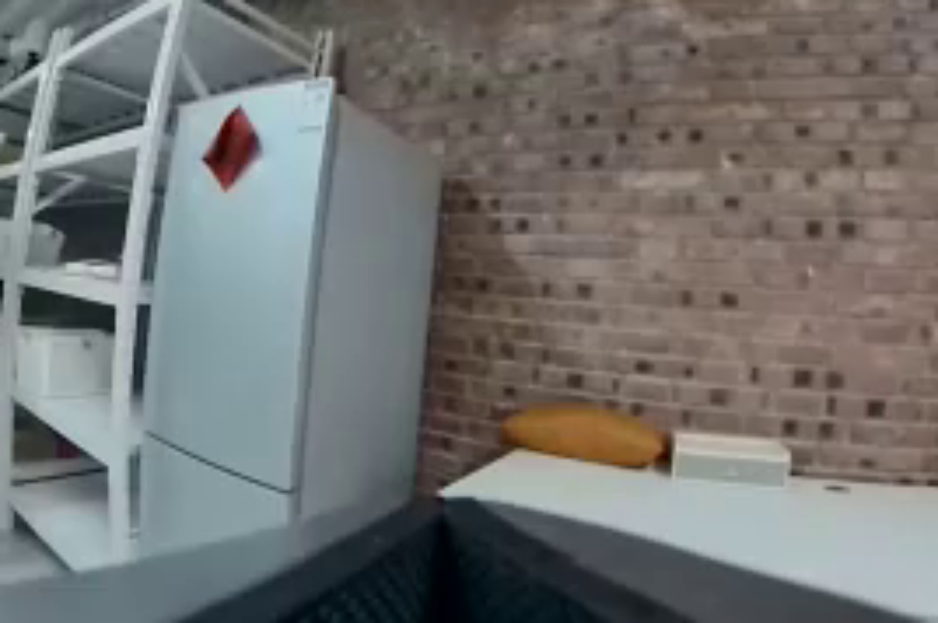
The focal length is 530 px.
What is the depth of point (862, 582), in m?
0.580
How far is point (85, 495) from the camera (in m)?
1.835
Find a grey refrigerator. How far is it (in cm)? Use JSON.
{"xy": [292, 257], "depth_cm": 104.6}
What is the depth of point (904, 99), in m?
1.073
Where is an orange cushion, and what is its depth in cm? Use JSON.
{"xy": [572, 432], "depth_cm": 117.8}
